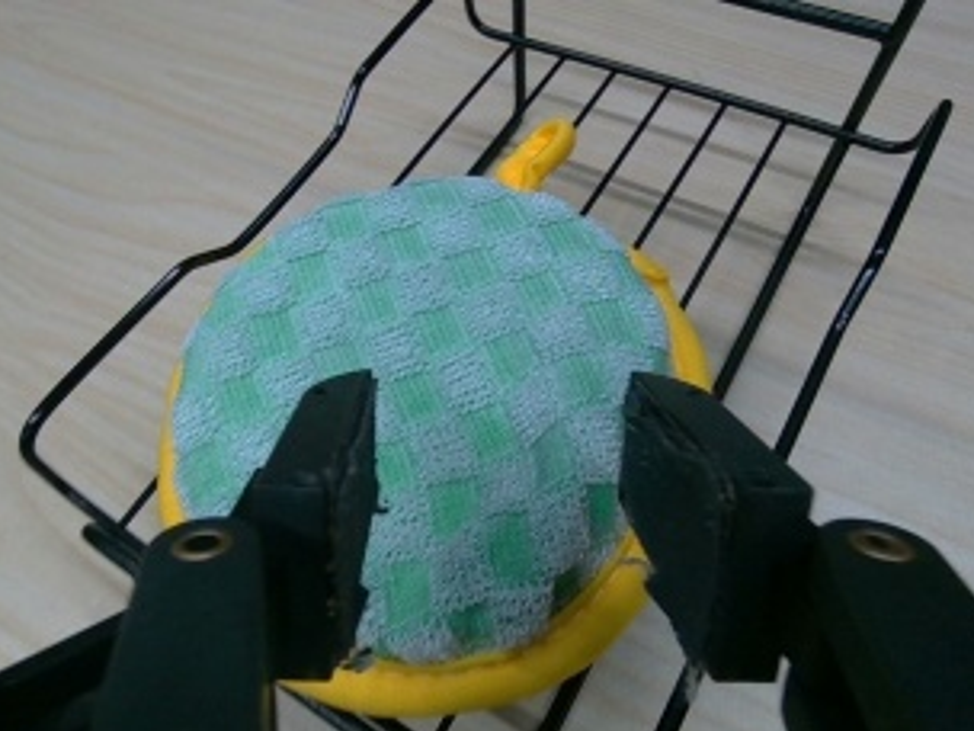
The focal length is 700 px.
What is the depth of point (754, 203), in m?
0.226
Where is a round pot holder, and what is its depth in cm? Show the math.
Position in the image: (453, 306)
Opposite edges: (301, 221), (586, 667)
Size in pixels = √((586 − 301)² + (667 − 221)²) = 529 px
True size ≈ 11.2 cm
Depth = focal length × true size ÷ size in pixels = 700 × 11.2 ÷ 529 = 14.8 cm
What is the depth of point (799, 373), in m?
0.198
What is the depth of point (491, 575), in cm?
12.1
